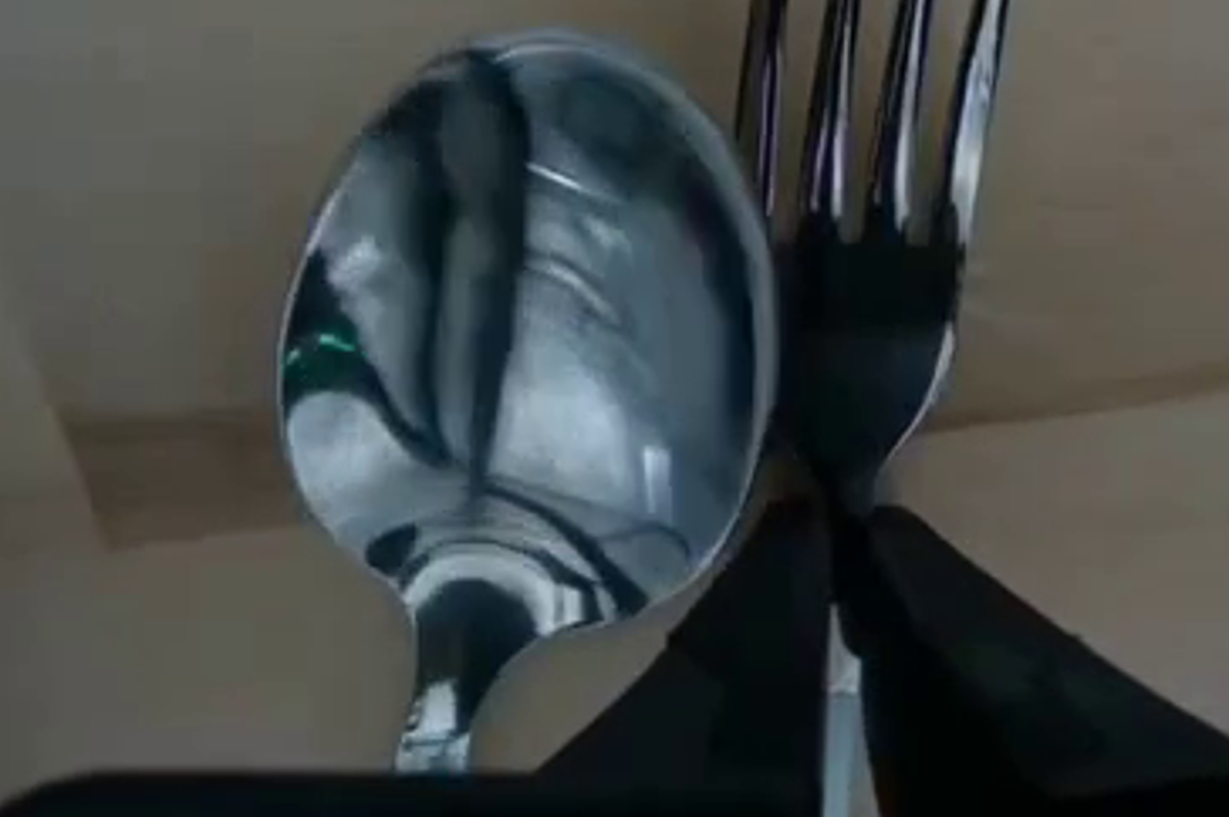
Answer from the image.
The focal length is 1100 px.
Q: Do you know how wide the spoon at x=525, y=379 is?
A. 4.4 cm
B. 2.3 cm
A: A. 4.4 cm
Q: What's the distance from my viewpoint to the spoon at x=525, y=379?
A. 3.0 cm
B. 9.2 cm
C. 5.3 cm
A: B. 9.2 cm
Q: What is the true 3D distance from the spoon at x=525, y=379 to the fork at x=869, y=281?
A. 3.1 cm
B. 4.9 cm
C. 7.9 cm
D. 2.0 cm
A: A. 3.1 cm
